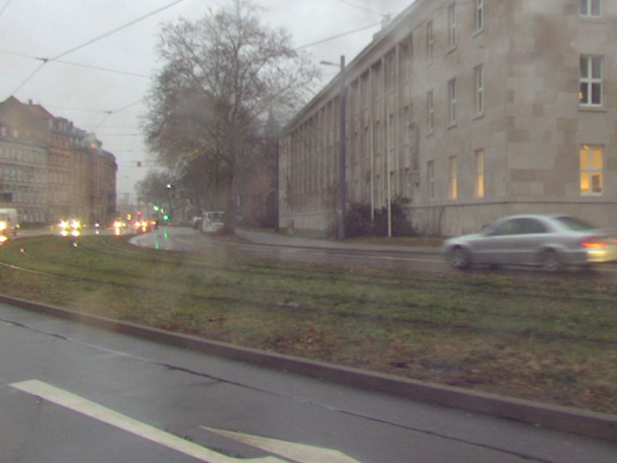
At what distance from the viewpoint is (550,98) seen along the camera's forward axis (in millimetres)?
28425

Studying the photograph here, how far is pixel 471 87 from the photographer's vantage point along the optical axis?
31.9 metres

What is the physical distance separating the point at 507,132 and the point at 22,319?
21.2 m

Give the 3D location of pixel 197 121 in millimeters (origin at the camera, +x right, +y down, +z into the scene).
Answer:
(-7061, -6884, 48582)

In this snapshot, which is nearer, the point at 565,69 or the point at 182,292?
the point at 182,292

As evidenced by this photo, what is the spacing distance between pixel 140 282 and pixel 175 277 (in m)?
1.23

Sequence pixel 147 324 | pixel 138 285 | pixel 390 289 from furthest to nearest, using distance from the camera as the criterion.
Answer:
1. pixel 138 285
2. pixel 390 289
3. pixel 147 324

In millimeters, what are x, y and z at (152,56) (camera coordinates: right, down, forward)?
(-10434, -11572, 51217)

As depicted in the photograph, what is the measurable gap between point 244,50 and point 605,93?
97.3ft

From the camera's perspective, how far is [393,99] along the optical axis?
148 ft

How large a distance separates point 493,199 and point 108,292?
1873cm

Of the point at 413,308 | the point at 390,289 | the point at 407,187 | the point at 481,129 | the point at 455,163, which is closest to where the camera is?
the point at 413,308

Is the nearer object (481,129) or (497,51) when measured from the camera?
(497,51)

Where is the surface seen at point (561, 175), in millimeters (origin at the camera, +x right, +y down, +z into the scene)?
(9932, -2146, 28529)

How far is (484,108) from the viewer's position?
30.4 metres

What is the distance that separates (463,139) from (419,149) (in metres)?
6.37

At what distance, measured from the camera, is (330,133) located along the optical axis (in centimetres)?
6586

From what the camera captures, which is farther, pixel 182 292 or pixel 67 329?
pixel 182 292

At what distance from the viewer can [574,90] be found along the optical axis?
93.9ft

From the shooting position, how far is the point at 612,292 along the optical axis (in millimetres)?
13156

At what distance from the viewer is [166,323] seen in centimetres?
963

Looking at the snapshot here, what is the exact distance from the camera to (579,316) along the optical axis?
9.74 meters

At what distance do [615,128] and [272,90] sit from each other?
99.7 ft
